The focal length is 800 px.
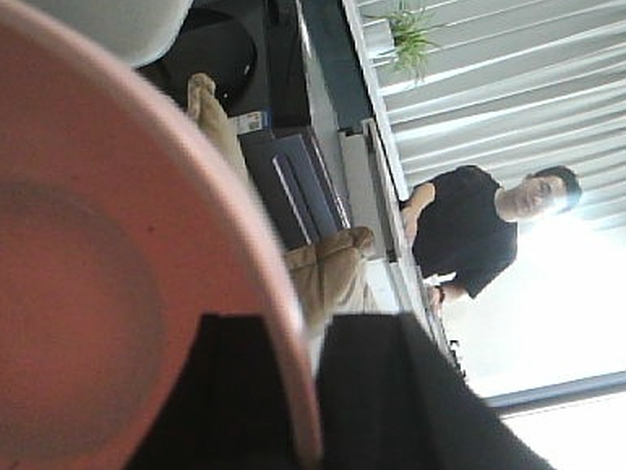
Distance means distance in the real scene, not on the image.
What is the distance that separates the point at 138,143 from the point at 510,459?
0.080 metres

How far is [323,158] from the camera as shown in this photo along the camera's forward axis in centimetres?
190.0

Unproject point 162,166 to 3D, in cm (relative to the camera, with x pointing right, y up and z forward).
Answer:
(-2.5, 1.2, 13.3)

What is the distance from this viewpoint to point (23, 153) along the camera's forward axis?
0.145 metres

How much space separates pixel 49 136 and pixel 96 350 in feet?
0.143

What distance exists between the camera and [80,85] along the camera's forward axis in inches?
4.93

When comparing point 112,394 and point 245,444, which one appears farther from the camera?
point 112,394

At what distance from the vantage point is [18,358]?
0.521 feet

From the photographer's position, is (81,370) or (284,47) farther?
(284,47)

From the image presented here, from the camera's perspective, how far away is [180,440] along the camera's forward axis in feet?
0.279

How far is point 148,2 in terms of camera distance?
1010 millimetres

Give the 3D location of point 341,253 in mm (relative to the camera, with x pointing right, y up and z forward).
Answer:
(60, -39, 1715)

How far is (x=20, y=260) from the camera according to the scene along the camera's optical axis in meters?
0.154

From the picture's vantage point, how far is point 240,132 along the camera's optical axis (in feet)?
5.955

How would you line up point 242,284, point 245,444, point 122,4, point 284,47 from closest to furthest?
point 245,444
point 242,284
point 122,4
point 284,47

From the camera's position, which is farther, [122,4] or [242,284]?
[122,4]

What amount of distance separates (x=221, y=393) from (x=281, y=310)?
1.2 centimetres

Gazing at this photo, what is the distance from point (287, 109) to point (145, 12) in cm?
86.0

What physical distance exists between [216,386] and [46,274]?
7.4 cm

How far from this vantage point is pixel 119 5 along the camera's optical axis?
3.290 ft

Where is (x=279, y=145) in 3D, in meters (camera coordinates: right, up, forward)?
(-0.076, 0.206, 1.819)

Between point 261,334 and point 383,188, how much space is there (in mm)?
2264

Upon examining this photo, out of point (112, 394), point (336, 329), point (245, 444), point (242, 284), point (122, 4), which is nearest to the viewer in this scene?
point (245, 444)
